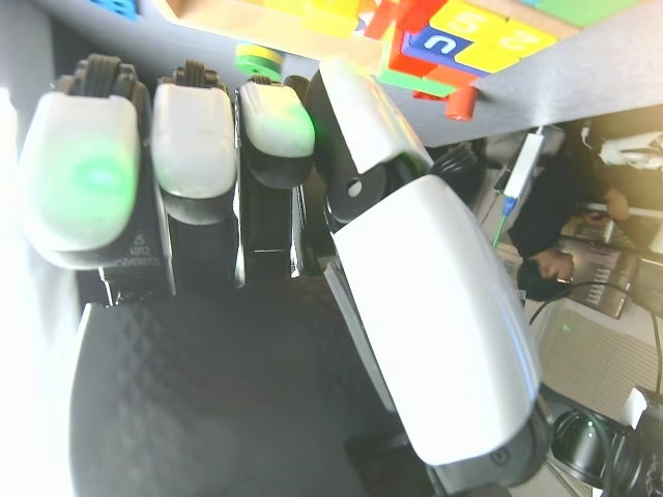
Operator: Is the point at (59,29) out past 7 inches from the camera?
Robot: Yep.
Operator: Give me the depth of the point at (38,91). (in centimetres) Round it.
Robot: Roughly 35 centimetres.
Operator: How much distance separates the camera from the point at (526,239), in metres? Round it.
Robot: Roughly 1.46 metres.
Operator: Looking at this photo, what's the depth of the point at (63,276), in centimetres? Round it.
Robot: Roughly 40 centimetres.
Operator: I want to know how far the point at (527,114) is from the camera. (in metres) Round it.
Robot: Roughly 0.39 metres.
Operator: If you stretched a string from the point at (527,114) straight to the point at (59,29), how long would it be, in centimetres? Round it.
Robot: Roughly 57 centimetres.
